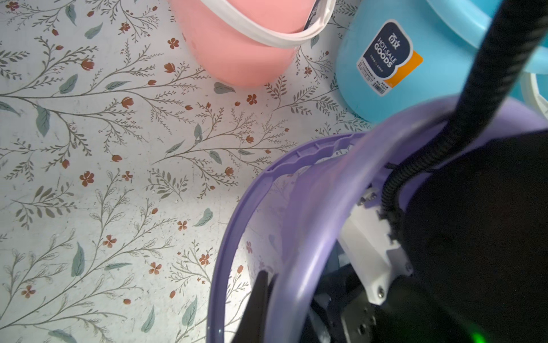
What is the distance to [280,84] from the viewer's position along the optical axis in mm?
305

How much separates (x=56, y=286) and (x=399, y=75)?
439mm

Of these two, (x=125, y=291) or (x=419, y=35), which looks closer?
(x=419, y=35)

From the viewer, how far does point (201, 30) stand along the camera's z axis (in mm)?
194

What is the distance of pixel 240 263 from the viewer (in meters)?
0.248

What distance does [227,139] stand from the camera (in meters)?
0.276

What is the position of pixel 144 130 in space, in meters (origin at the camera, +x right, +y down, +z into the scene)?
(-0.176, -0.052, 0.261)

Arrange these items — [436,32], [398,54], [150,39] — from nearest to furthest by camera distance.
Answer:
[436,32] → [398,54] → [150,39]

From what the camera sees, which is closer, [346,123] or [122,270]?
[122,270]

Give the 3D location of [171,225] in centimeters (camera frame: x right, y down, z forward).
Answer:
(-13.1, 6.4, 24.4)

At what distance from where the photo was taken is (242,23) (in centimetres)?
15.5

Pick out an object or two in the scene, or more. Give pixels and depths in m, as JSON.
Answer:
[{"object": "navy sticker", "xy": [385, 57], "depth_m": 0.207}, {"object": "blue bucket", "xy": [370, 89], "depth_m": 0.246}]

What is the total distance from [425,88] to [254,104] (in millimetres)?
210

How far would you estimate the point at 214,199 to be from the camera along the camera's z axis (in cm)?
25.8

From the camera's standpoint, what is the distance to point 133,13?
288mm

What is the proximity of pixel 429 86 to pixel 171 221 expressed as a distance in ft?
1.078

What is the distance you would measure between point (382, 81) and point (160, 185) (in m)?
0.301

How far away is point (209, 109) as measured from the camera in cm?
28.0
